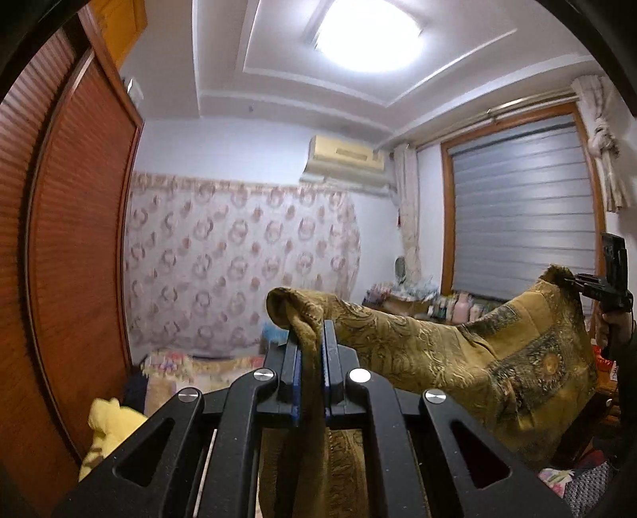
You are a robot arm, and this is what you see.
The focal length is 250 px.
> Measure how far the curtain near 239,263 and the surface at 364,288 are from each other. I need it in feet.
4.2 feet
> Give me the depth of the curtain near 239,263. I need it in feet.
6.8 feet
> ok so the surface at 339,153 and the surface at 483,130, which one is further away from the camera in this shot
the surface at 339,153
